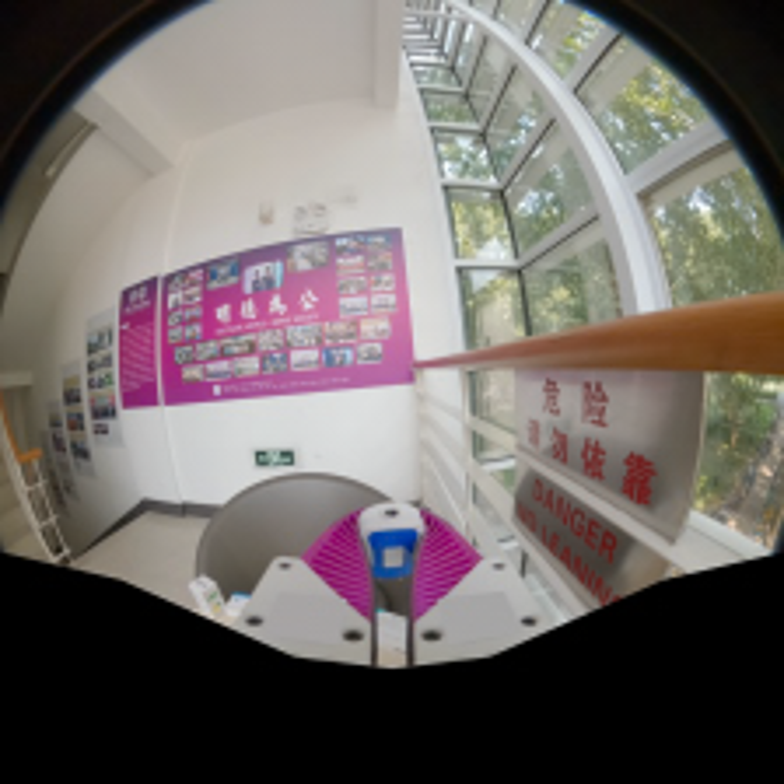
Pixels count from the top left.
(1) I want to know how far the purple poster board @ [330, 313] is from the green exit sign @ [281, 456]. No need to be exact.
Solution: Straight line: 115 cm.
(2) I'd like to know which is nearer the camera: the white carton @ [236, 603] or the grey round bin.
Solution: Pretty sure it's the white carton.
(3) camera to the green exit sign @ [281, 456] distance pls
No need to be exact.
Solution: The green exit sign @ [281, 456] sits about 222 cm away.
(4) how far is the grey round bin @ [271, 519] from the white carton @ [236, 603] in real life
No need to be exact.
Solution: I'd say 62 cm.
